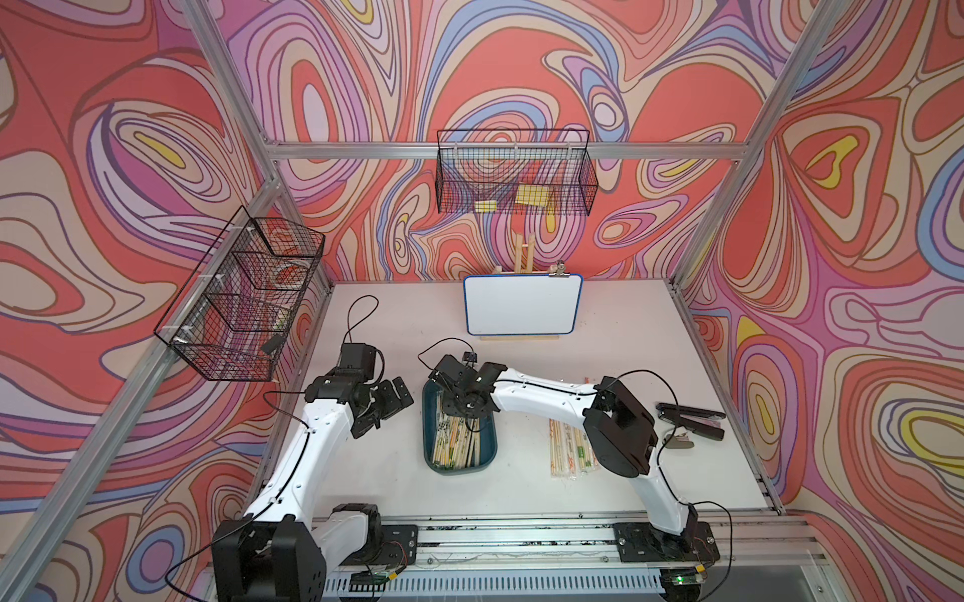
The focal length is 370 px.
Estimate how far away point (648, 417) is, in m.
0.561
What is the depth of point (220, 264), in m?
0.734
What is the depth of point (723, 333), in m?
1.039
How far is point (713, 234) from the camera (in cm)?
108.0
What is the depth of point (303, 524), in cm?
39.7
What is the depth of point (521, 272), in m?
0.920
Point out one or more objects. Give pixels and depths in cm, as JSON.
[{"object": "red green chopstick pack", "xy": [557, 430], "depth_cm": 90.2}, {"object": "wooden easel", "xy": [527, 268], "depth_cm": 91.3}, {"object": "white board blue frame", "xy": [510, 304], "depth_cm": 96.4}, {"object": "metal binder clip", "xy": [559, 270], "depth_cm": 88.5}, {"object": "yellow note small", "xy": [490, 206], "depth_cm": 84.3}, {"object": "yellow note large", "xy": [526, 194], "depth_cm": 91.1}]
